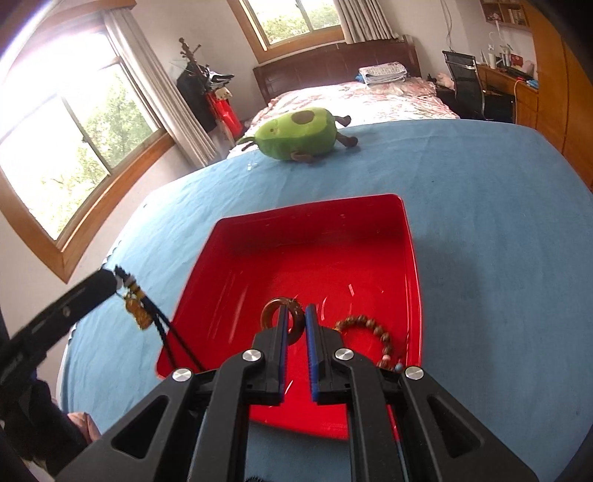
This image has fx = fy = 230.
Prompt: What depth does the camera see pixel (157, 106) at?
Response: 134.7 centimetres.

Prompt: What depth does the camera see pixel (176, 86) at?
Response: 147.6 centimetres.

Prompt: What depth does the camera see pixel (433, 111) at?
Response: 111.5 centimetres.

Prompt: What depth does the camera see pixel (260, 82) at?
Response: 205.4 centimetres.

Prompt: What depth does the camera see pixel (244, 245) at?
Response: 34.1 centimetres.

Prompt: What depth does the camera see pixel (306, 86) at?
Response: 203.1 centimetres.

